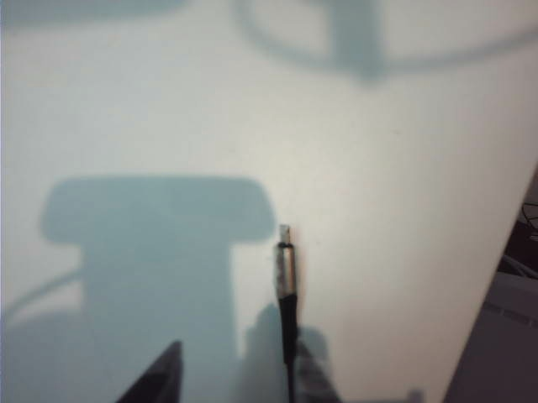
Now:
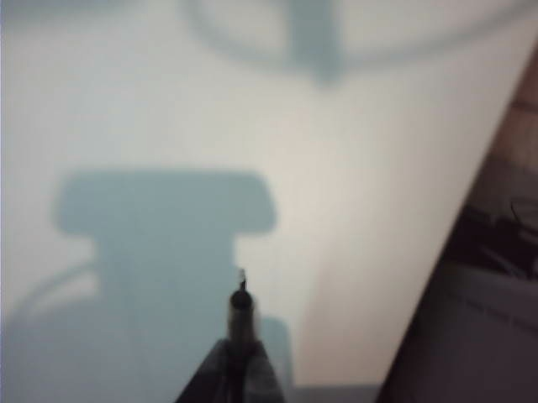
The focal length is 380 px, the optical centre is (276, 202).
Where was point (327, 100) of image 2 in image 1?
[369, 101]
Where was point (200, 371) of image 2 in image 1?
on the gripper
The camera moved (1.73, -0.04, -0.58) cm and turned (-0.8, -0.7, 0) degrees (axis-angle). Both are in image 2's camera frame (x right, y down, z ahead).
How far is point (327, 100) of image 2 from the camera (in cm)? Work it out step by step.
Same point in image 1: (369, 101)
Lens distortion: small
Corrected for the turn = (369, 101) rotated by (0.8, 0.7, 0) degrees = (374, 95)
Shift in x = 374 − 327 = 47 px
Pixels from centre = 374 − 276 = 98 px
Depth = (focal length × move right − pixels from centre × move ahead) / shift = (380 × 1.73 − 98 × (-0.58)) / 47 = (657.4 − (-56.84)) / 47 = 714.24 / 47 = 15.2 cm
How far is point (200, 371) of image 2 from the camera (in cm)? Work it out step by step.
Same point in image 1: it moves with the camera, so can't triangulate
Depth by eye ≈ 8.3 cm
